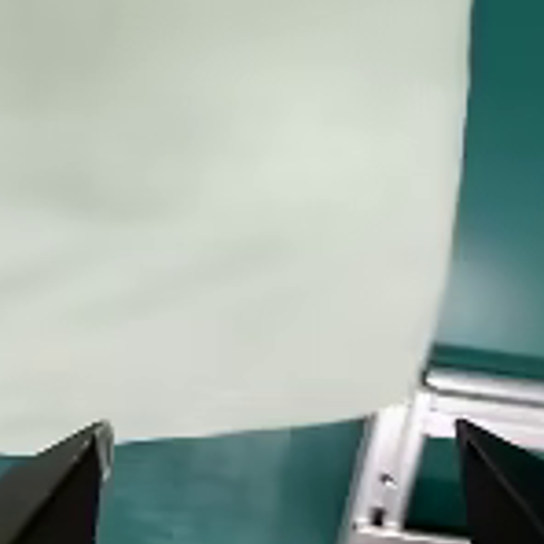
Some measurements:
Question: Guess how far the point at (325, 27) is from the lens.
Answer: Depth: 12.2 inches.

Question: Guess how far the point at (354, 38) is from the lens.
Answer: Depth: 12.3 inches.

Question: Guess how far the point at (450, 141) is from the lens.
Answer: Depth: 13.3 inches.

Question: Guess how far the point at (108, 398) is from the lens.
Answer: Depth: 15.1 inches.

